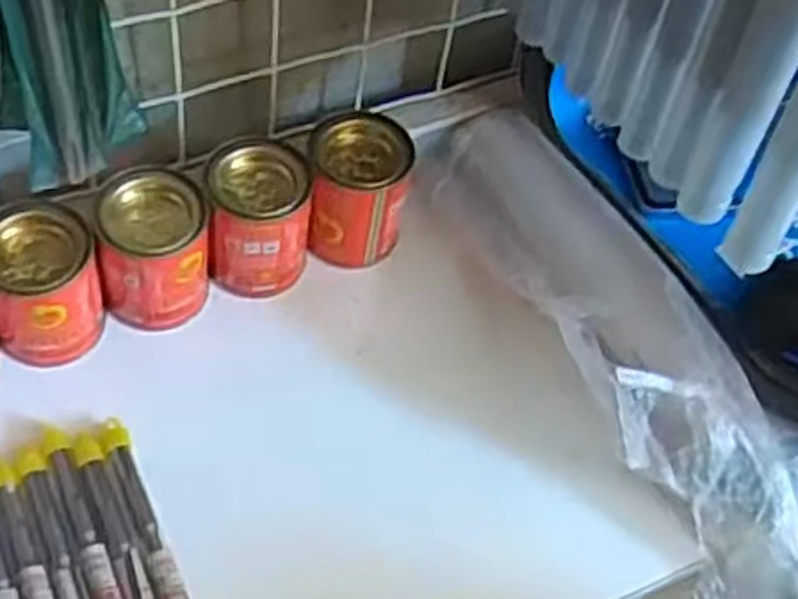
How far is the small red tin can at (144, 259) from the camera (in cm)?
51.9
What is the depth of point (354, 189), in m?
0.528
